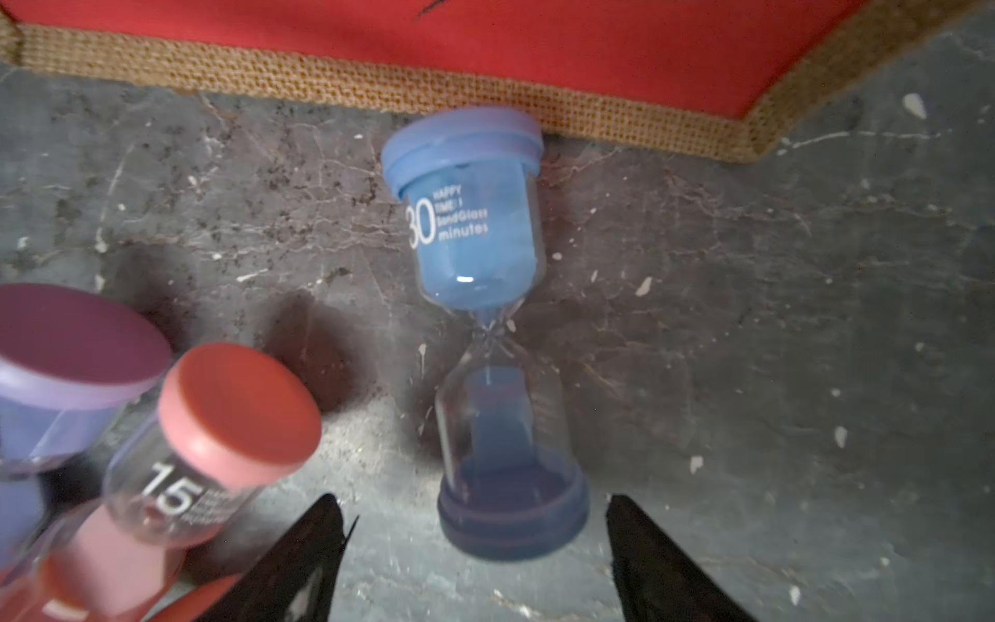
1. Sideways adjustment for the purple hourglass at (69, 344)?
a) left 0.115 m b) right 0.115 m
a) left 0.115 m
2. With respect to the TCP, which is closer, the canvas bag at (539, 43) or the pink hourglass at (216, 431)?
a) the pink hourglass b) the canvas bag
a) the pink hourglass
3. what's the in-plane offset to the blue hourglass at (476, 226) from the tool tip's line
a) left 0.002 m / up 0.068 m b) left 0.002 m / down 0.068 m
a) left 0.002 m / up 0.068 m
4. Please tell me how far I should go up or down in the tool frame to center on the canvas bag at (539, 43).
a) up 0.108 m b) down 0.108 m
a) up 0.108 m
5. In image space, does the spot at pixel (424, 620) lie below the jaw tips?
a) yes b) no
a) yes
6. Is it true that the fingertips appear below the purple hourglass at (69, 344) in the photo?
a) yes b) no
a) yes
